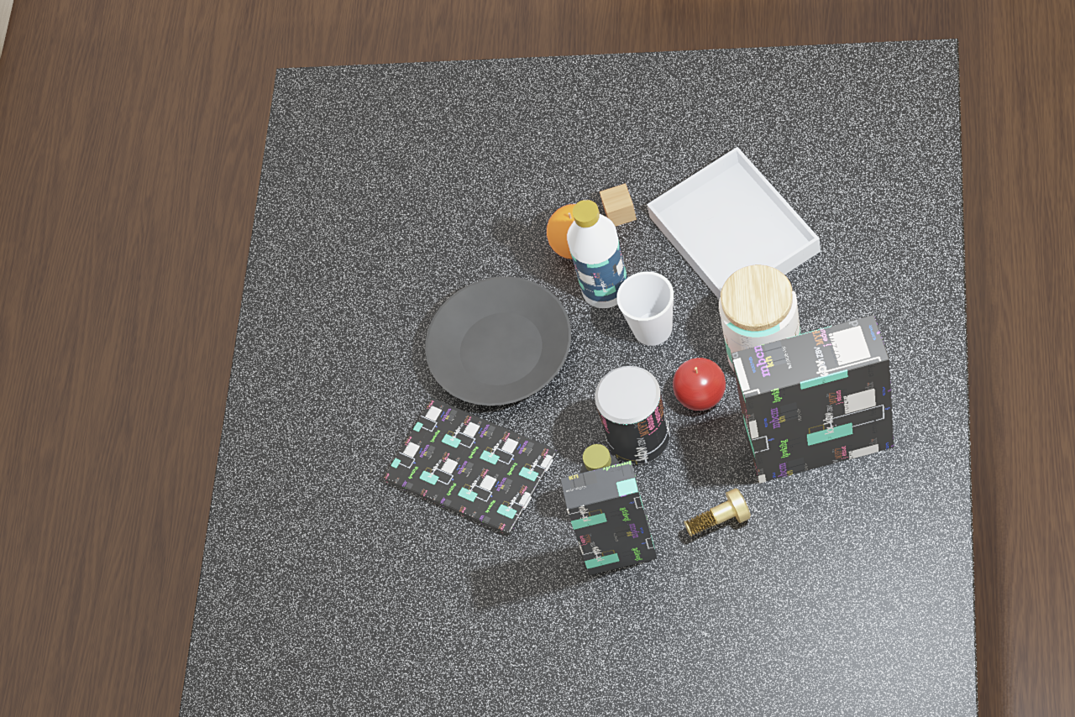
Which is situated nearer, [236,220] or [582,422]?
[582,422]

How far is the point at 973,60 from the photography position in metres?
3.54

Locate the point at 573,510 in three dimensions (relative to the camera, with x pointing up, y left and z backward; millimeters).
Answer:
(-162, -38, -2404)

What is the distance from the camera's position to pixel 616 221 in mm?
2766

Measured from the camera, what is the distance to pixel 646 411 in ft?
8.26

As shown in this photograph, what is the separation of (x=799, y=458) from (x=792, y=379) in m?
0.17

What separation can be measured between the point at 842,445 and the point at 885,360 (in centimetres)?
17.6

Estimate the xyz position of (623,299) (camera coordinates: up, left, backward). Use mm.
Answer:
(70, -101, -2648)

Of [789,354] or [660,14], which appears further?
[660,14]

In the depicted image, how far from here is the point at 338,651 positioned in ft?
8.38

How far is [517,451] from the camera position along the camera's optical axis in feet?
8.64

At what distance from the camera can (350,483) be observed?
8.721 feet

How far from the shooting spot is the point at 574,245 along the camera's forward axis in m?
2.62

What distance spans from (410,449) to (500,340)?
0.18 m

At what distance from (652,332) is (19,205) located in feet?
4.80

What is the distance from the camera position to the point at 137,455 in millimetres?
3430
